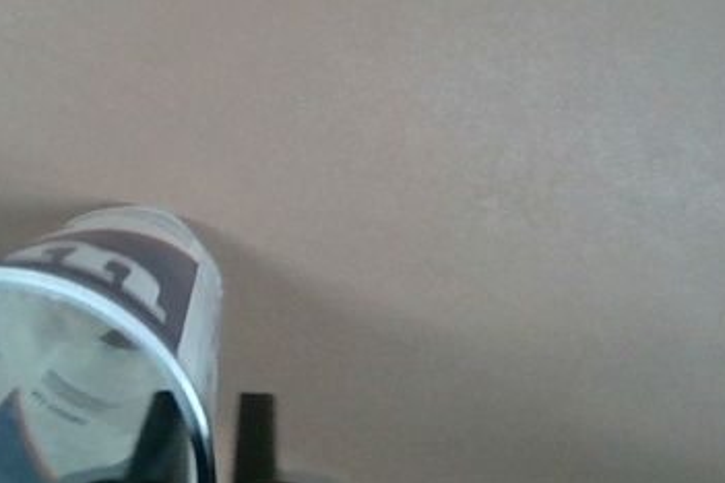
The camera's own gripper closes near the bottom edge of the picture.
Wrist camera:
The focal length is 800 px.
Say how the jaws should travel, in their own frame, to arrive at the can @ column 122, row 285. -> Left 2.0 cm; up 3.5 cm; forward 1.5 cm.
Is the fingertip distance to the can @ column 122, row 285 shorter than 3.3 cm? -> No.
